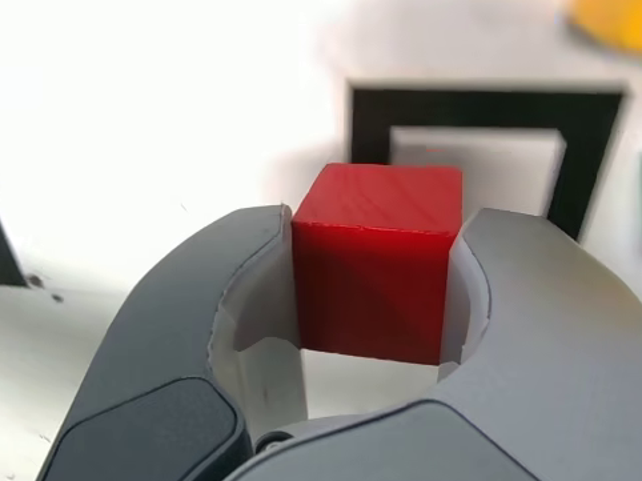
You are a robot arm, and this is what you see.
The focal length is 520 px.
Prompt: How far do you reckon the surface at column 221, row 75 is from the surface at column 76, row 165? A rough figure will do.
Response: I'd say 8 centimetres.

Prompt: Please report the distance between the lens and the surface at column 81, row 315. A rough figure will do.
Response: Roughly 28 centimetres from the viewpoint.

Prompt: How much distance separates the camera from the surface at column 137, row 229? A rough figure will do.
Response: About 24 centimetres from the camera.

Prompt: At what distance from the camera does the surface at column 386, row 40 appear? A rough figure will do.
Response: The camera is 19 centimetres from the surface at column 386, row 40.

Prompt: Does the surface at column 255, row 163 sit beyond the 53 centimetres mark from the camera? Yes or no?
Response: No.

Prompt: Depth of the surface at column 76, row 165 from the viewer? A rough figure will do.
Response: I'd say 23 centimetres.

